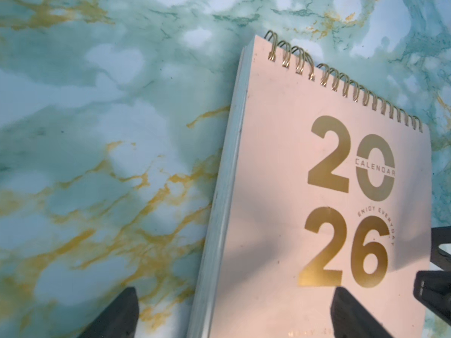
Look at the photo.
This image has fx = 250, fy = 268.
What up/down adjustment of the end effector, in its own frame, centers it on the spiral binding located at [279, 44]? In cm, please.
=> up: 7.8
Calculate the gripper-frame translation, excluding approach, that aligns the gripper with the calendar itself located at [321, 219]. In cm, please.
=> right: 4.8, then up: 0.2
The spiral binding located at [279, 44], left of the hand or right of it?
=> right
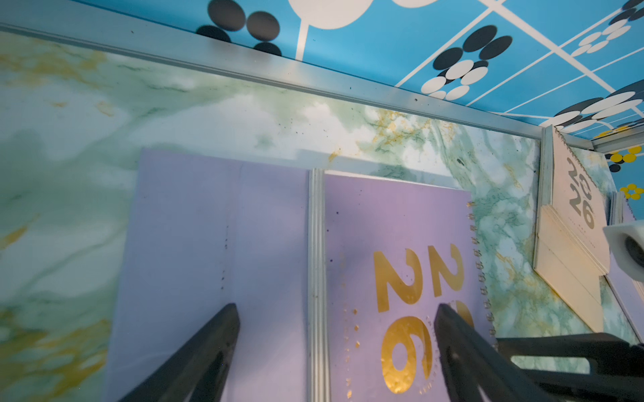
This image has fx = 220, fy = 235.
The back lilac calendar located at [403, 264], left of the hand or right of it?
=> right
